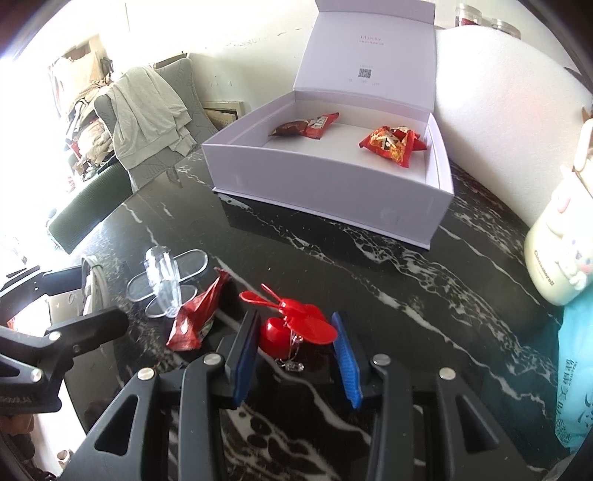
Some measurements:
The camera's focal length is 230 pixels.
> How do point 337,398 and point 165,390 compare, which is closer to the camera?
Point 165,390.
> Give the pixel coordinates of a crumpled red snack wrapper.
196,322
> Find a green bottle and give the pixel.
Green bottle not found.
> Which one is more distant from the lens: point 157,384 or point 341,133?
Point 341,133.
